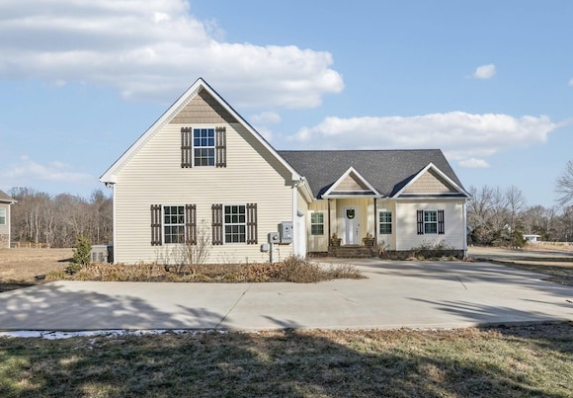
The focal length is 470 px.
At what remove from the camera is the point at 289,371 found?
18.1ft

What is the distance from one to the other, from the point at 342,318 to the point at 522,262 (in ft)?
61.6

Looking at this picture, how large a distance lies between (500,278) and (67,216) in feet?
177

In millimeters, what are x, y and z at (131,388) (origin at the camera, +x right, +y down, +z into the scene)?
(-1636, 2008, 4974)

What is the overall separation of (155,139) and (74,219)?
41.7 metres

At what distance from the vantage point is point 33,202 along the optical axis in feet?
210

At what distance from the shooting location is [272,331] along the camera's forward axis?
25.5ft

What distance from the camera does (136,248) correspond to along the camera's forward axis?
55.9 ft

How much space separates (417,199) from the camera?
24.8 meters

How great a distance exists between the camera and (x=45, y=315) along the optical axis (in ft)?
30.3

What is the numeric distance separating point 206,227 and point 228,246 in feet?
3.41

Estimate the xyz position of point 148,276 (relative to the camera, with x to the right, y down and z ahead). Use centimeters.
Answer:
(-452, 253, 1547)

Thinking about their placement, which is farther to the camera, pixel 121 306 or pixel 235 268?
pixel 235 268

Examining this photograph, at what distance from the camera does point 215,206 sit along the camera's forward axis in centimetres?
1709

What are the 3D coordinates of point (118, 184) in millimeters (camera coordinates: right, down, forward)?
(-6107, -536, 17137)

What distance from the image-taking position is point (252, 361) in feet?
19.5

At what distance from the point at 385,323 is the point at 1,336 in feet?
21.0

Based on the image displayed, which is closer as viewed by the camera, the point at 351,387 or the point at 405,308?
the point at 351,387

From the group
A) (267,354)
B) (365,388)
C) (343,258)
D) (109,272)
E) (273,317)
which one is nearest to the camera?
(365,388)

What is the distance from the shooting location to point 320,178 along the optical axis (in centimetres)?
2715

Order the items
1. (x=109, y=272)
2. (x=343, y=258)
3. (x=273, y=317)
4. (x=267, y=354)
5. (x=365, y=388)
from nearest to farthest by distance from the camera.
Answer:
(x=365, y=388) → (x=267, y=354) → (x=273, y=317) → (x=109, y=272) → (x=343, y=258)

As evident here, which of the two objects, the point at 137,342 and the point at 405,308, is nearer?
the point at 137,342

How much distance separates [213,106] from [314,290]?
325 inches
